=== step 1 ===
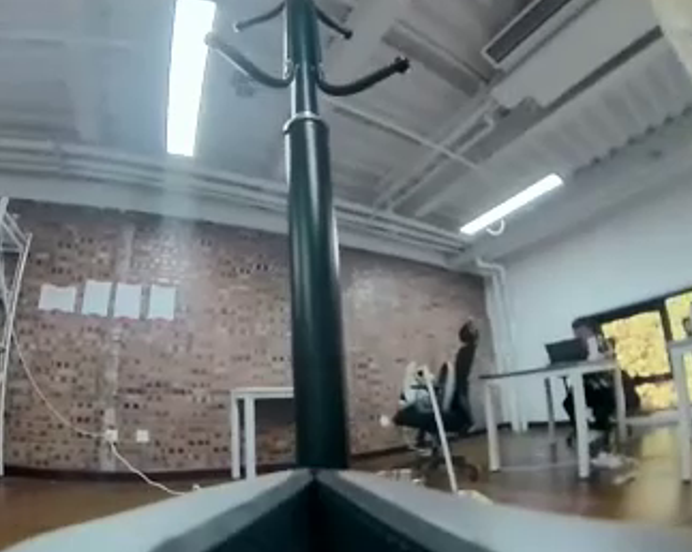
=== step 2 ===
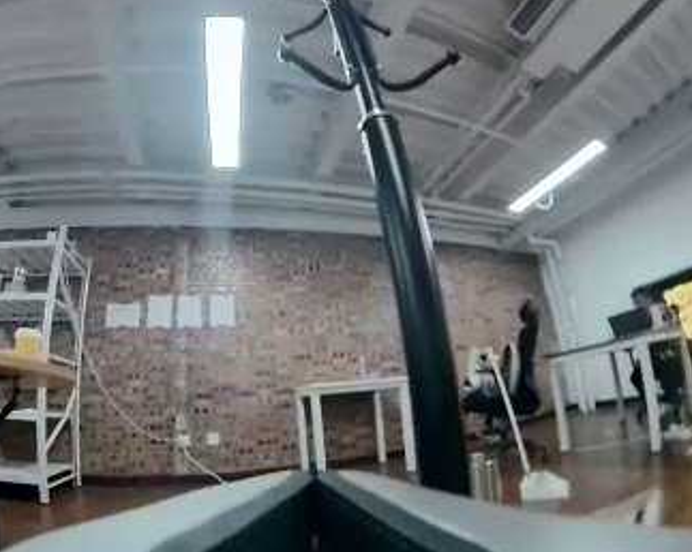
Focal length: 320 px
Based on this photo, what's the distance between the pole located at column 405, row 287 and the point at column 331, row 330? 252 cm.
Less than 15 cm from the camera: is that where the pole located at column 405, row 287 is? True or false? False.
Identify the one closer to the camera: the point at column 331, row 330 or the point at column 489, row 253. The point at column 331, row 330.
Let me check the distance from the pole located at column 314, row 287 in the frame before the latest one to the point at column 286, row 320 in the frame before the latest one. 260 cm.
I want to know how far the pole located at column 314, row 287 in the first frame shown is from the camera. 32 cm.
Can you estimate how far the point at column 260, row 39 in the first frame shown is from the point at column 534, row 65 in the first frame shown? 179 cm.
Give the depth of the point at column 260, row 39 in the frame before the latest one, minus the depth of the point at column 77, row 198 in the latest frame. -39 cm.
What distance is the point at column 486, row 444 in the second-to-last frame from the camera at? 295 cm.
